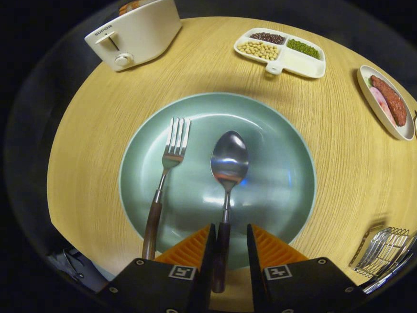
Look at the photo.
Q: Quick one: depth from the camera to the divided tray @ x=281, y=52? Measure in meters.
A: Around 0.187 m.
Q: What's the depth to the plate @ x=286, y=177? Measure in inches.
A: Around 6.1 in.
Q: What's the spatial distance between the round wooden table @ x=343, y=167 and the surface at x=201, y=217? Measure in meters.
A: Around 0.202 m.
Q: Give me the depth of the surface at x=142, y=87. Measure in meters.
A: Around 0.225 m.
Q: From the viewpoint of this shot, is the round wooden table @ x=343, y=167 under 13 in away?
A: Yep.
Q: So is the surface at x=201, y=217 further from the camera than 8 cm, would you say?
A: Yep.
